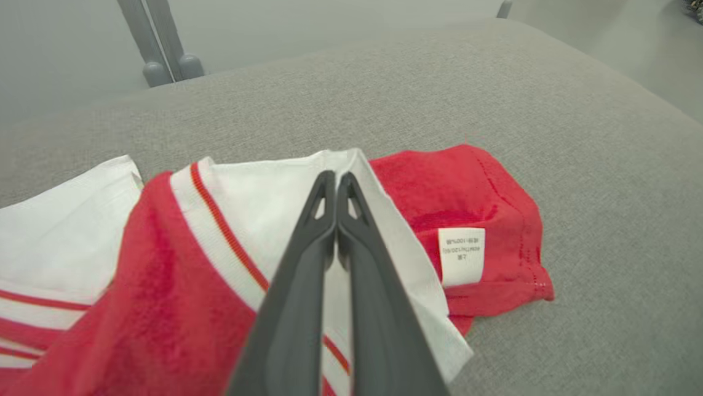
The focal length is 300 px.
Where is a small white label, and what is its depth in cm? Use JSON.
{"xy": [462, 241], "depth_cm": 16.3}
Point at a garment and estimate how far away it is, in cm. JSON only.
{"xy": [467, 194], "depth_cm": 18.2}
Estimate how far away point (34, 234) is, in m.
0.177
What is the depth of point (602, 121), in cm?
32.4
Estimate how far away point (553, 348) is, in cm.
17.6
